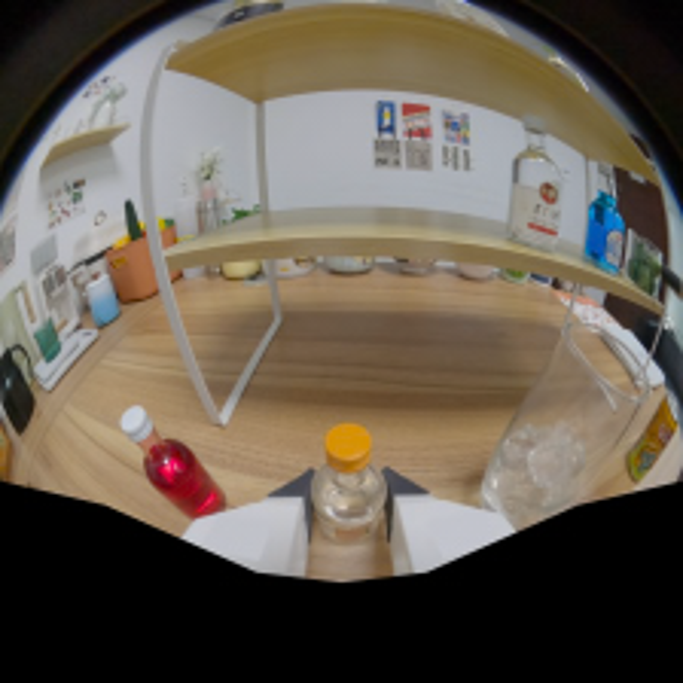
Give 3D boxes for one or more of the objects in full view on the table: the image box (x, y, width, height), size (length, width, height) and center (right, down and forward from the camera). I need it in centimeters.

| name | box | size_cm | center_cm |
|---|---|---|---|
| red bottle with white cap | [122, 406, 104, 112] | [3.6, 2.6, 9.7] | [-9.6, 8.2, 12.3] |

